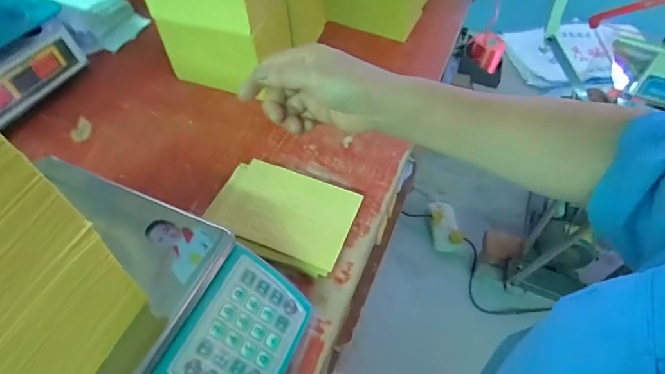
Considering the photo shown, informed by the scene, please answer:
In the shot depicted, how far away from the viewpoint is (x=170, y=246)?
14.84 inches

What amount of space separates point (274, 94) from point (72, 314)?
238mm

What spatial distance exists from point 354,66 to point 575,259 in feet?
3.838

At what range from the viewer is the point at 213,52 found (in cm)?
60.7

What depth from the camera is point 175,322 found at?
0.349m

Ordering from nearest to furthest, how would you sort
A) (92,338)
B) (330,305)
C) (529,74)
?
(92,338)
(330,305)
(529,74)

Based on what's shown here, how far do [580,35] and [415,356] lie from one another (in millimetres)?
2153

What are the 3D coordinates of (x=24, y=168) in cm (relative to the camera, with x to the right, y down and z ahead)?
(-16.9, -1.0, 22.8)

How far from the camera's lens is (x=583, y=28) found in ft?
7.961

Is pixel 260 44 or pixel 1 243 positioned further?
pixel 260 44

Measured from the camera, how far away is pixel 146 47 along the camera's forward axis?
0.732 metres

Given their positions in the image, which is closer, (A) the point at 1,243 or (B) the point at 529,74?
(A) the point at 1,243

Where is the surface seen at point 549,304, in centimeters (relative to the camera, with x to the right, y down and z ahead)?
(71.0, 38.4, 136.2)

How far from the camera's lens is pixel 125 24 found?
721mm

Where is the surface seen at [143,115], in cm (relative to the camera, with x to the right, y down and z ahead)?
(-27.9, -10.6, 61.5)

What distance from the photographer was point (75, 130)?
59.4 centimetres

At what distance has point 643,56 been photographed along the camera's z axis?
109.2 centimetres

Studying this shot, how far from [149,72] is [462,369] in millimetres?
1196

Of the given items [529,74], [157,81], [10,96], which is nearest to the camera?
[10,96]

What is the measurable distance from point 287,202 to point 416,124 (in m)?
0.206

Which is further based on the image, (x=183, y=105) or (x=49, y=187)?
(x=183, y=105)

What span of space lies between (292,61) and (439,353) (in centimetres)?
119.1

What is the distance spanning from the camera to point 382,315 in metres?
1.318
